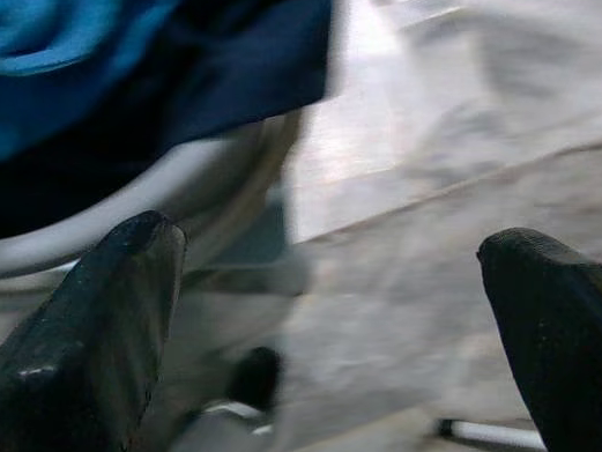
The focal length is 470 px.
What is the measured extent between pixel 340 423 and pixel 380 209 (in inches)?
13.33

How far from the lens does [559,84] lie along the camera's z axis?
0.840 meters

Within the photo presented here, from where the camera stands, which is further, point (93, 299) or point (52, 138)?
point (52, 138)

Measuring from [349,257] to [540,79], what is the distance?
1.570 ft

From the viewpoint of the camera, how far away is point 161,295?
9.0 cm

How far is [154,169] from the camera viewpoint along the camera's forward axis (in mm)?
191

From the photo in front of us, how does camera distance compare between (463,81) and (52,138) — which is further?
(463,81)

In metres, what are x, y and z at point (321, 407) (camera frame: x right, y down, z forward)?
(0.032, 0.275, 0.704)

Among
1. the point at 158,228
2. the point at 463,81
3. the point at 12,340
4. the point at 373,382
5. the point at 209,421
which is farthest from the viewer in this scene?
the point at 463,81

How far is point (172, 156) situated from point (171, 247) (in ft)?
0.341

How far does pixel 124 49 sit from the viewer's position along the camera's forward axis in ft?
0.665

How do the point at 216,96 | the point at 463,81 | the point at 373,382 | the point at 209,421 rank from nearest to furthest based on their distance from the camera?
the point at 216,96
the point at 209,421
the point at 373,382
the point at 463,81

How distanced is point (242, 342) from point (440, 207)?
0.388 meters

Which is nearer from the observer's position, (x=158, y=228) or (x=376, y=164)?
(x=158, y=228)

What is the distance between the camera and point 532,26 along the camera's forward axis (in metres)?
0.854

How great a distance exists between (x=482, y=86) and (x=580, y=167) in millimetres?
222

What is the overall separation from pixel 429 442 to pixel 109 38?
698mm

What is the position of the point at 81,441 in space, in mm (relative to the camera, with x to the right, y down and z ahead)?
(-30, 29, 62)

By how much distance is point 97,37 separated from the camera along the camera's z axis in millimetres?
192

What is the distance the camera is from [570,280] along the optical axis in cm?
7.3

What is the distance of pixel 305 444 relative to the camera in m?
0.695

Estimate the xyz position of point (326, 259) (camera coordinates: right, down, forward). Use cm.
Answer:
(4.1, 5.4, 74.8)

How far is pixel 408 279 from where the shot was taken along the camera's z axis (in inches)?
29.21
